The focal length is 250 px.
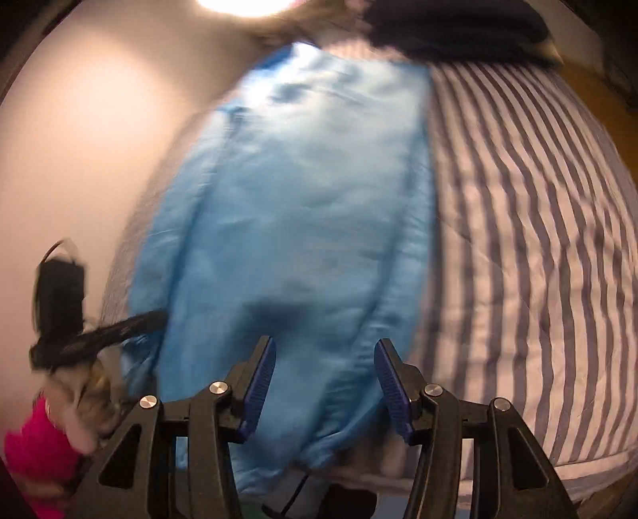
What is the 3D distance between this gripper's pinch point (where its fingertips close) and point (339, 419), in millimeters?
55

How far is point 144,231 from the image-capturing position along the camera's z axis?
40.6 centimetres

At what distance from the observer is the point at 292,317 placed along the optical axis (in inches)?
6.67

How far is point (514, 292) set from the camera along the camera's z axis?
127 mm

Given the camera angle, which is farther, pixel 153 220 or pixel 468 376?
pixel 153 220

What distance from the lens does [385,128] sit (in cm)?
21.1

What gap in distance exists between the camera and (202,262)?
0.838 ft

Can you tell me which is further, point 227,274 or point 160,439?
point 227,274

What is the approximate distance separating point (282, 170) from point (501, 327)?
0.240m

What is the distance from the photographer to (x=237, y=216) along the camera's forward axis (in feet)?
0.826

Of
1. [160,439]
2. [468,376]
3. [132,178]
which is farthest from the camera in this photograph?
[132,178]

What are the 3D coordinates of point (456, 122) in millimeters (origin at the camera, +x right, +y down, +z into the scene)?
(139, -153, 189)

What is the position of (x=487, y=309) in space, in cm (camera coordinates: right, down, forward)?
(10.9, 2.4, 13.4)

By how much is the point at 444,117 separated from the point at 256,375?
27.8cm

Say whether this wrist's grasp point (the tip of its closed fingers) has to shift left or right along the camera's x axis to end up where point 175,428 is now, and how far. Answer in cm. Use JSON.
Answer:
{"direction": "left", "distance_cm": 4.9}

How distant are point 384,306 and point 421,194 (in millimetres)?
96

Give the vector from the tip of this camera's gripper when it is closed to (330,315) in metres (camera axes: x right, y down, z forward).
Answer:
(0.006, -0.009, 0.028)

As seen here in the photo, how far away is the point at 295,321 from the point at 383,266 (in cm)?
7.0

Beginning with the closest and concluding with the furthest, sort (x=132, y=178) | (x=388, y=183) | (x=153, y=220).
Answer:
(x=388, y=183), (x=153, y=220), (x=132, y=178)

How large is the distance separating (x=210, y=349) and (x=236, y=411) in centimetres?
14.9

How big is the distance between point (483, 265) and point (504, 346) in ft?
0.188

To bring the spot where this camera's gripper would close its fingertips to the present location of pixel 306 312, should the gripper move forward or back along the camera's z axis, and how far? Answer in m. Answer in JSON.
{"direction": "forward", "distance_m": 0.036}

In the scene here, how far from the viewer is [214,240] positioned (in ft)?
0.848

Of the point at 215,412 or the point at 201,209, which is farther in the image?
the point at 201,209

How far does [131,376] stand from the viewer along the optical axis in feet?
0.794

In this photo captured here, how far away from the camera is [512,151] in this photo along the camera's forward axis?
6.01 inches

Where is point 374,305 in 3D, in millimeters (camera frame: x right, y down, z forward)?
(34, 21, 152)
